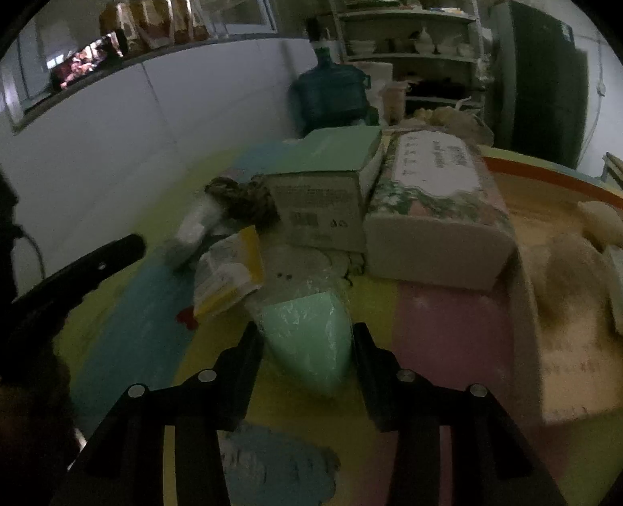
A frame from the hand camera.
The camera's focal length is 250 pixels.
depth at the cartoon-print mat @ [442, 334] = 12.1 cm
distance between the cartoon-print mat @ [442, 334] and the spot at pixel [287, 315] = 8.8 cm
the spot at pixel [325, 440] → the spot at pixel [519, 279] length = 13.4 cm
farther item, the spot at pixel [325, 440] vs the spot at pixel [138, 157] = The spot at pixel [138, 157]
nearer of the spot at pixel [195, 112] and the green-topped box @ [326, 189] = The green-topped box @ [326, 189]
